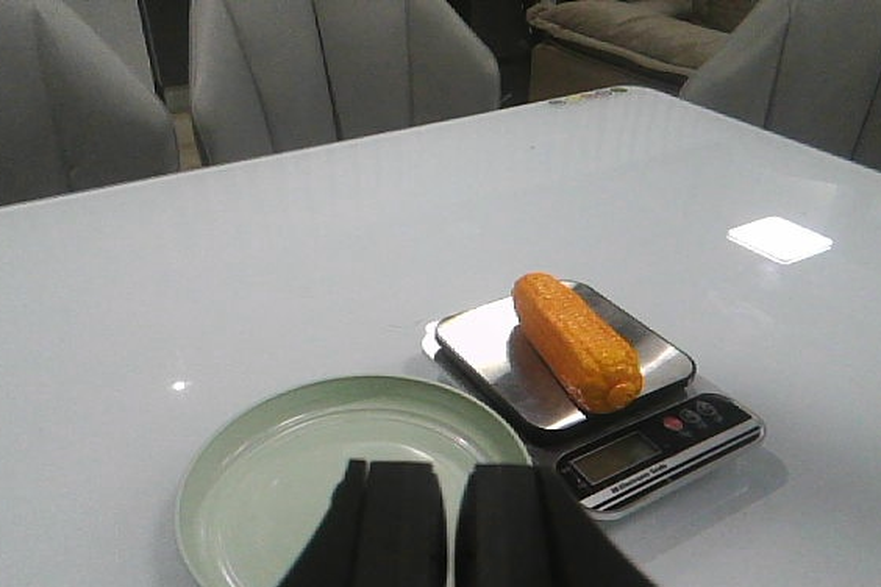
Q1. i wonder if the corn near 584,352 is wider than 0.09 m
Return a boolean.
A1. false

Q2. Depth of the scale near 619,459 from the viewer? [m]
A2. 0.453

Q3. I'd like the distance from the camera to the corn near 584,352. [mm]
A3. 455

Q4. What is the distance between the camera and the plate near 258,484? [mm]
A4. 449

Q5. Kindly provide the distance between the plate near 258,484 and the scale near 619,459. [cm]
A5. 21.3

